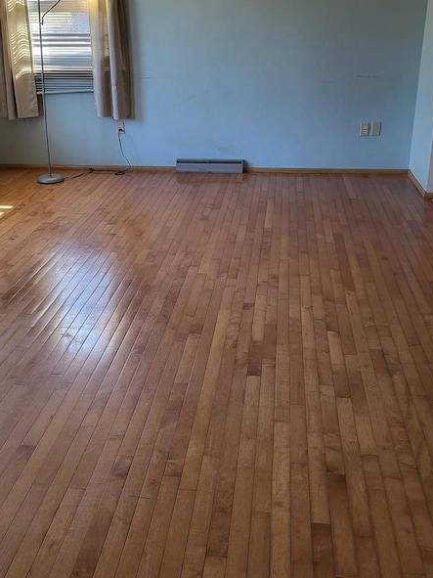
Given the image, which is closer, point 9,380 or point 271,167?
point 9,380

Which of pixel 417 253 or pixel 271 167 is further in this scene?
pixel 271 167

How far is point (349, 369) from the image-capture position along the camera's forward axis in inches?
101

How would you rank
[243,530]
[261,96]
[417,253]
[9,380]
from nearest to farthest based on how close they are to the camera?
[243,530], [9,380], [417,253], [261,96]

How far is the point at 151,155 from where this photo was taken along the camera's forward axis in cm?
556

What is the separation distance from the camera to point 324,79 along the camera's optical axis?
16.7 feet

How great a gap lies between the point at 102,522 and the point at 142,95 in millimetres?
4326

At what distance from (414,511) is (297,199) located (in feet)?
10.6

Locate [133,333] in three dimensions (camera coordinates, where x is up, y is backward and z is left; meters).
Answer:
(-0.21, -2.84, 0.41)

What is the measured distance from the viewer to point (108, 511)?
6.11 ft

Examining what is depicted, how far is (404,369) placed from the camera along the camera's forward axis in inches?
101

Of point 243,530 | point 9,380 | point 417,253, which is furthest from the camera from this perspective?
point 417,253

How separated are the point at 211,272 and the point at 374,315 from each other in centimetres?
99

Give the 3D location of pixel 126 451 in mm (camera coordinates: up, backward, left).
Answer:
(-578, -2100, 323)

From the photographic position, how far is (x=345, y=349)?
2705 millimetres

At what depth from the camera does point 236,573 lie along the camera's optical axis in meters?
1.68

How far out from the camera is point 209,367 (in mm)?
2576

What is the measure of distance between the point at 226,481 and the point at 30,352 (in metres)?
1.19

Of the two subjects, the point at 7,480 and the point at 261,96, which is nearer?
the point at 7,480

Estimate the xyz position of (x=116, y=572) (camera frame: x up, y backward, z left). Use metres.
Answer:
(-0.79, -1.67, 0.28)

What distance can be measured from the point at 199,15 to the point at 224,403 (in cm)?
390

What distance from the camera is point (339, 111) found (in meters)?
5.21

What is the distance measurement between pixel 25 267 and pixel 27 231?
670mm
